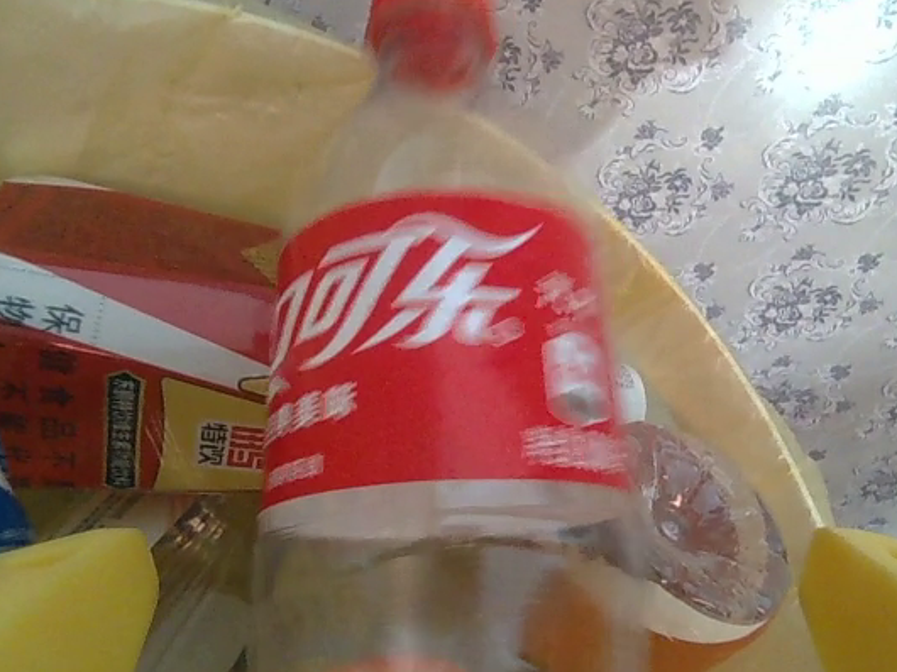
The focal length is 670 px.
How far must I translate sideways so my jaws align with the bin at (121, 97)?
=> 8.9 centimeters to the left, more or less.
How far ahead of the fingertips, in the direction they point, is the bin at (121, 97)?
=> Approx. 10.3 centimeters.
